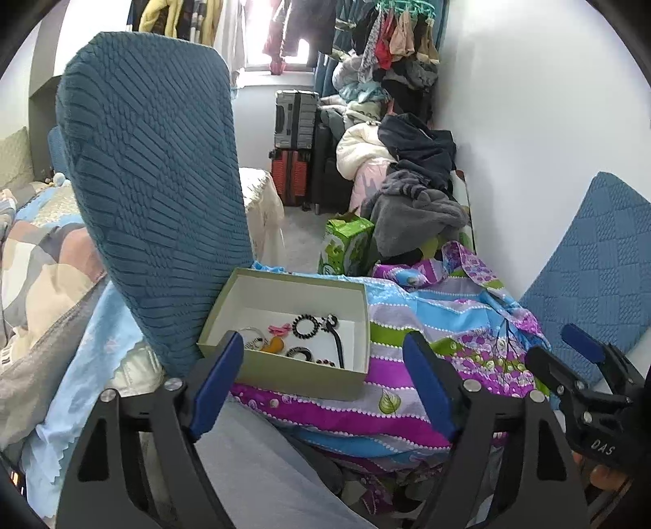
distance from point (190, 214) to point (135, 163) (centimeters): 12.6
true distance point (377, 308) to point (527, 217) (centimeters): 60.6
depth reading for point (190, 214) (centimeters): 30.7
